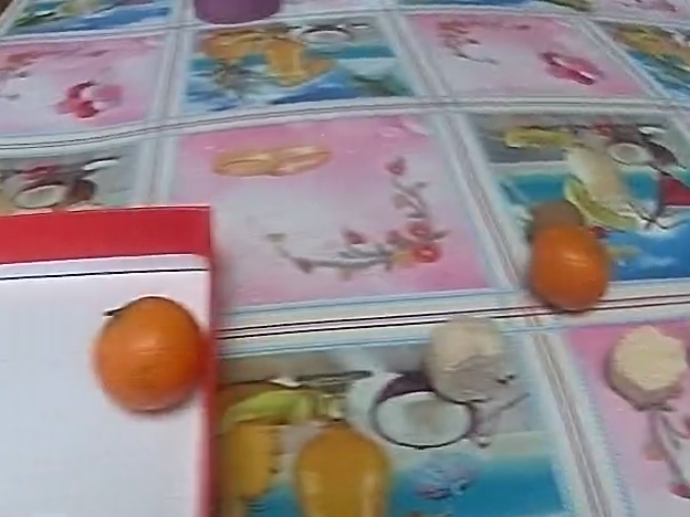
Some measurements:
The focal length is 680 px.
> Is the large orange at (148, 345) too wide to fit between gripper fingers opened all the way to 5.6 cm?
No
> left or right: which way does the large orange at (148, 345) go to reach the beige chunk at (646, 365)?
right
